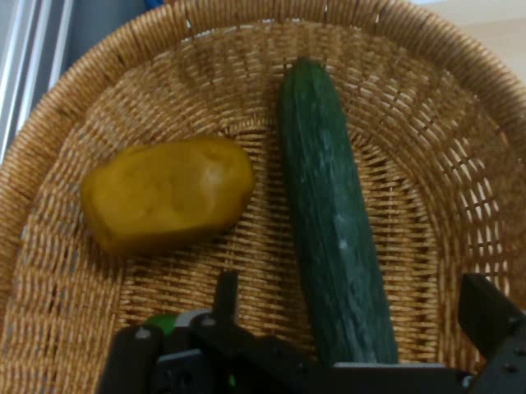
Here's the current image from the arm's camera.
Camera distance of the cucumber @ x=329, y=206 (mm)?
Depth: 233 millimetres.

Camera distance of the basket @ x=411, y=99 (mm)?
Depth: 256 millimetres.

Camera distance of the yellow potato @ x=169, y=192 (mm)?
Depth: 246 millimetres.

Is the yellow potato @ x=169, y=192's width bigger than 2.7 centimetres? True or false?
True.

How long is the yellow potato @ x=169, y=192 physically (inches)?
Maybe 3.5 inches.

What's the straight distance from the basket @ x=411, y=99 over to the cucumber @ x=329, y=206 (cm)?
roughly 7.4 centimetres

